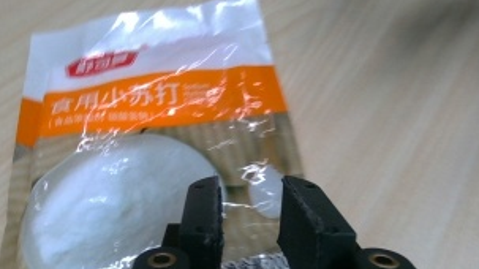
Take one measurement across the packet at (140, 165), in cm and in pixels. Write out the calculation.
Real span: about 14.7 cm
Edges: (13, 164), (301, 167)
Span in pixels = sqrt((301 - 13)^2 + (167 - 164)^2) = 288 px
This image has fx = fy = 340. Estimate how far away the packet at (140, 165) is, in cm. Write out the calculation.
Distance = focal length * real span / span in pixels = 340 * 14.7 / 288 = 17.4 cm
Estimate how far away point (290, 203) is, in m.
0.091
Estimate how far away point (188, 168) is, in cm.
16.6
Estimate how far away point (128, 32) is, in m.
0.225
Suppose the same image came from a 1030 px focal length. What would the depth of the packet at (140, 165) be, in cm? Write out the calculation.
Distance = focal length * real span / span in pixels = 1030 * 14.7 / 288 = 52.6 cm
